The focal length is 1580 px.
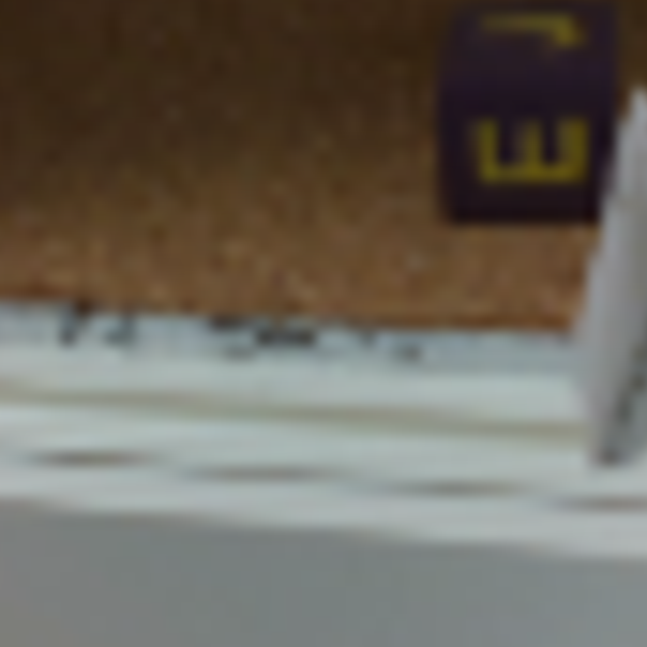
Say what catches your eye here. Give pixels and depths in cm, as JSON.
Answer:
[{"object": "purple block", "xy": [519, 127], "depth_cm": 30.9}, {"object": "white ledge", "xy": [233, 398], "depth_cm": 29.4}]

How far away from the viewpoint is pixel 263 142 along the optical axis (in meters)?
0.345

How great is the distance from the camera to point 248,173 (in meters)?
0.336

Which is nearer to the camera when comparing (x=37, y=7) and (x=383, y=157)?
(x=383, y=157)

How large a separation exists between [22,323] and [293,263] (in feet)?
0.182

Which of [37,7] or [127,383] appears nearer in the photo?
[127,383]

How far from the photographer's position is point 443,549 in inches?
10.61

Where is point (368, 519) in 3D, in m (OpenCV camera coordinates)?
(0.008, 0.034, 0.273)

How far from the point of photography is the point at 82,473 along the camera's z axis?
11.18 inches

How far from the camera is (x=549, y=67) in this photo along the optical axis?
11.78 inches

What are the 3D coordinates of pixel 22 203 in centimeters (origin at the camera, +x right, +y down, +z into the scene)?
(-6.4, -2.6, 33.5)

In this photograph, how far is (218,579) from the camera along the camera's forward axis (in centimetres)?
27.3

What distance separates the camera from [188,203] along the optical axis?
329 mm

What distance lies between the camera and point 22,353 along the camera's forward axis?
31.0 centimetres

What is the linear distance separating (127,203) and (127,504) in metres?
0.077

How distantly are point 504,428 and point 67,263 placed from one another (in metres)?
0.095

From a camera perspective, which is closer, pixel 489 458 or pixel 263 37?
pixel 489 458

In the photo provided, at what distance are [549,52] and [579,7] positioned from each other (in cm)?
1.9
